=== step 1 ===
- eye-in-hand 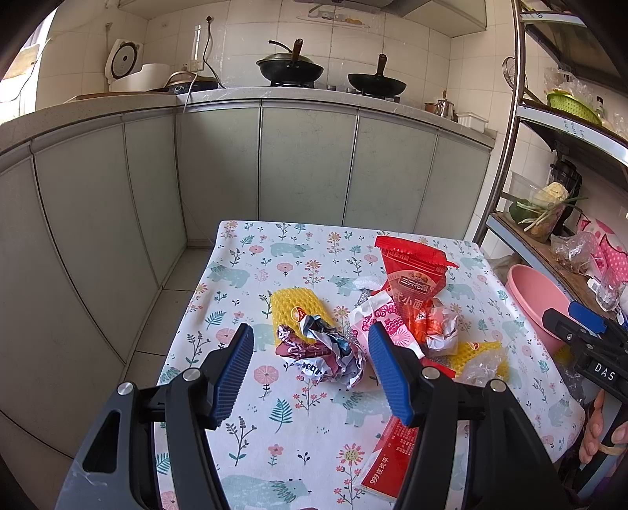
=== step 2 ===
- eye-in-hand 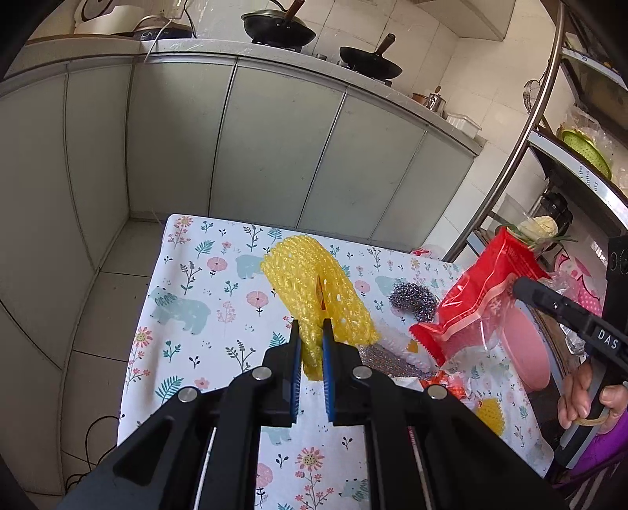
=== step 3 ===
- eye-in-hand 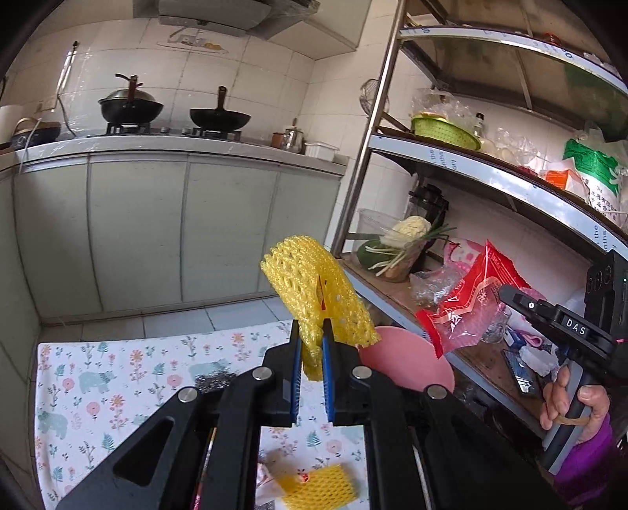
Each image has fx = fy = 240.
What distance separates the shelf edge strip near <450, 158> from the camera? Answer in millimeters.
425 millimetres
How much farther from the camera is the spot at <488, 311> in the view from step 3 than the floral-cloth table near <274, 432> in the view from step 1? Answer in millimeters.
28 millimetres
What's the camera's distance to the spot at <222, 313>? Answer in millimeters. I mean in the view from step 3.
1124 millimetres
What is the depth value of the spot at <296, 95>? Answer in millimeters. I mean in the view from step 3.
1338 millimetres
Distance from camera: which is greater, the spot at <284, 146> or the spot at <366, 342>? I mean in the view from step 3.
the spot at <284, 146>
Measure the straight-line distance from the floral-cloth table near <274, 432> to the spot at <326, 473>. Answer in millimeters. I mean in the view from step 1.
54 millimetres
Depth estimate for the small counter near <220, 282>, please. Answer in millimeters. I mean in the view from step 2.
242 millimetres
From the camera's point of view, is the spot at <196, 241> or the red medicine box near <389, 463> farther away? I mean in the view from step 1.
the spot at <196, 241>
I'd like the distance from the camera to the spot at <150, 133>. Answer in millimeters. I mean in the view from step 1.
610 millimetres
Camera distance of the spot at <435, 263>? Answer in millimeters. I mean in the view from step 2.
402 millimetres
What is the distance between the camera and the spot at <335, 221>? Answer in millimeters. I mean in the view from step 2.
1116 millimetres
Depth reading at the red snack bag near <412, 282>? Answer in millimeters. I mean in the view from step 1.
204 millimetres
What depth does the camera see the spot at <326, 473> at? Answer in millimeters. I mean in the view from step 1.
135 millimetres
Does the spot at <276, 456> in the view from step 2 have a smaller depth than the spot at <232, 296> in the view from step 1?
yes
